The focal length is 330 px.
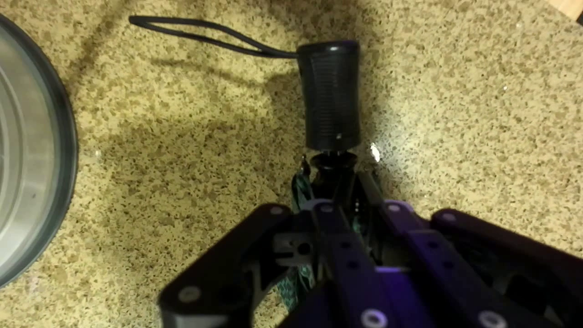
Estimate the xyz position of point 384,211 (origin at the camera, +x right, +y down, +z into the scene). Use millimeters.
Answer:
(35, 18, 129)

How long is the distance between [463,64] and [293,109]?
0.145 m

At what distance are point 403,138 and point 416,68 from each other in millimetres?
59

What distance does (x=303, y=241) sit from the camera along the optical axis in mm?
115

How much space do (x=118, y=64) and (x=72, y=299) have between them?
199 millimetres

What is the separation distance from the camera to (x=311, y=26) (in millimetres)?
275

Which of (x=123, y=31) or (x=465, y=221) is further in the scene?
(x=123, y=31)

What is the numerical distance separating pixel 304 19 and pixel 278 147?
0.107 meters

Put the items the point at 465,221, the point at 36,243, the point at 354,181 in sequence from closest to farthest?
the point at 465,221 → the point at 354,181 → the point at 36,243

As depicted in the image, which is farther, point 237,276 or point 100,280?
point 100,280

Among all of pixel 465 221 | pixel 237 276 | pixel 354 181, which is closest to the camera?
pixel 237 276

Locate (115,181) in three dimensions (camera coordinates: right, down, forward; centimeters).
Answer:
(-14.8, 1.4, 27.8)

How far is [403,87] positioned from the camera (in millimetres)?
276

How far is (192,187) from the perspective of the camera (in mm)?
278

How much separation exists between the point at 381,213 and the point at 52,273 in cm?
28.9

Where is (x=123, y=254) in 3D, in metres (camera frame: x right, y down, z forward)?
(-0.142, 0.075, 0.279)

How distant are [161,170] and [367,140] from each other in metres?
0.173

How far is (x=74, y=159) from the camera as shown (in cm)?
27.4

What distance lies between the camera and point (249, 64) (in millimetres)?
276

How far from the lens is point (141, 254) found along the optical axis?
279 mm

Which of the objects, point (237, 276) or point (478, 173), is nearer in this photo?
point (237, 276)

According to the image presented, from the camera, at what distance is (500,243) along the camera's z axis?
10.6 centimetres

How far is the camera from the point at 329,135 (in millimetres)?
165
